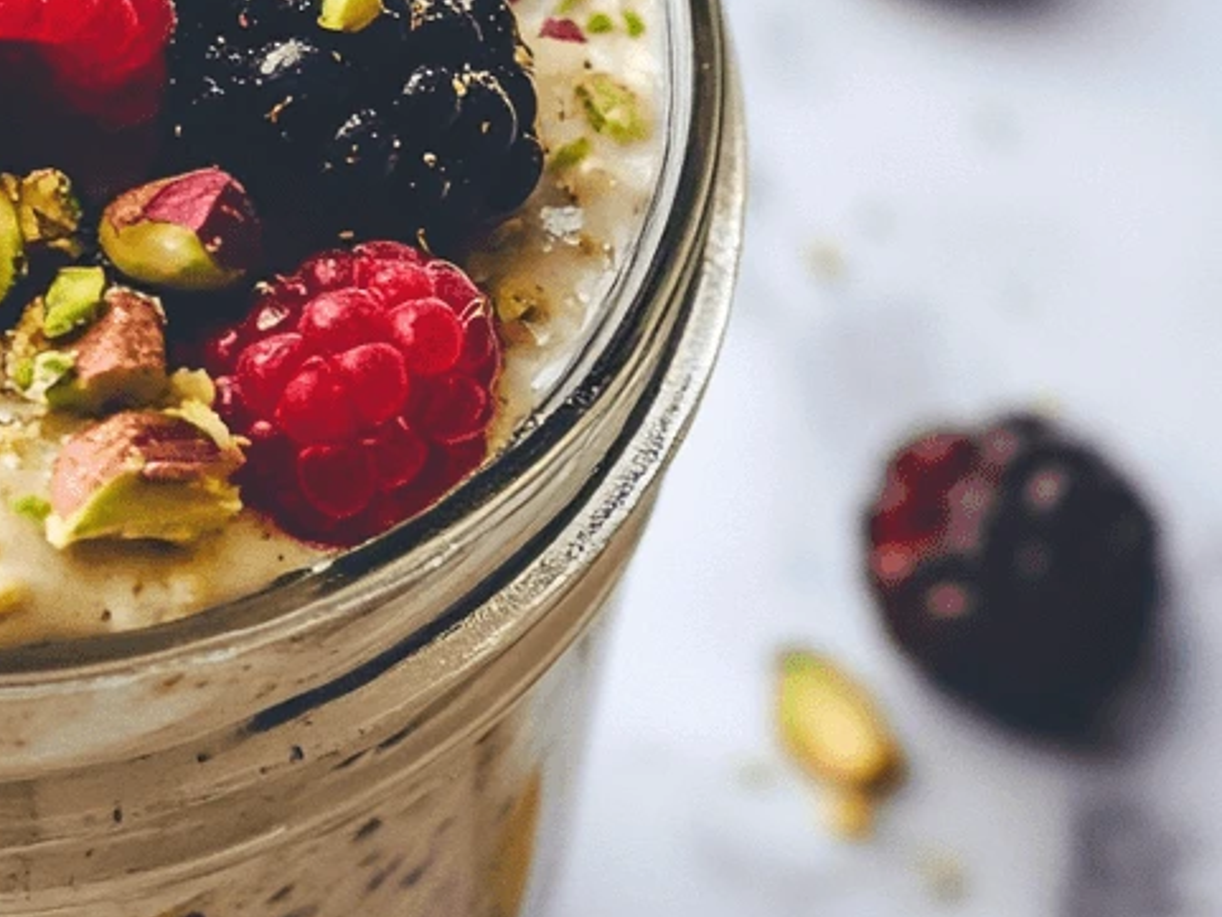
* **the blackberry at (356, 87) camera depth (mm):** 262
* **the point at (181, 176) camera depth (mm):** 265
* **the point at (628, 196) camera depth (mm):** 275
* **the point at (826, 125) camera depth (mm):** 391
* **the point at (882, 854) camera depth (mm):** 358
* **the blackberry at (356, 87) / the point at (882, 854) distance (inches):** 5
